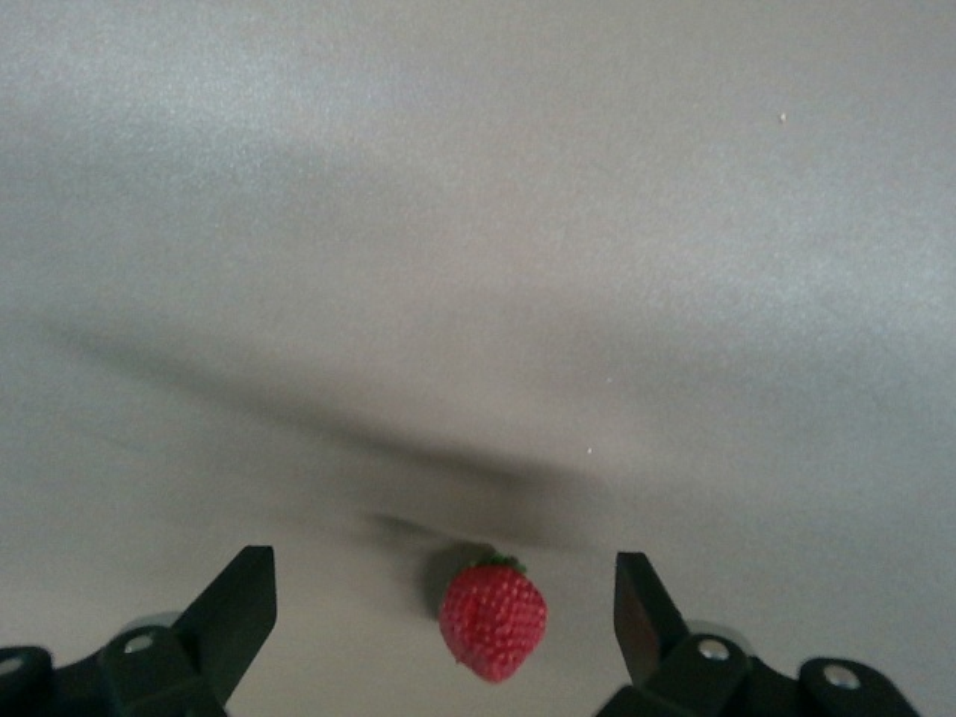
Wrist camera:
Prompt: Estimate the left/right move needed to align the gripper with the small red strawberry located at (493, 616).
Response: Right by 0.5 in

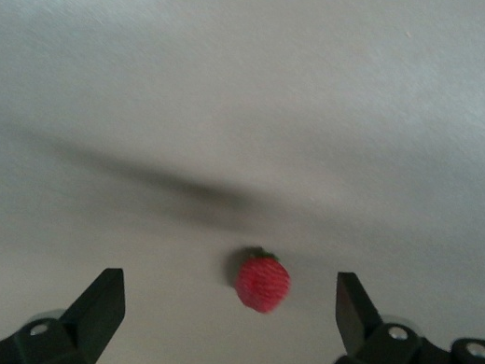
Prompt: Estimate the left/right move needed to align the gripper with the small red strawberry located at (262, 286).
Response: Right by 0.6 in

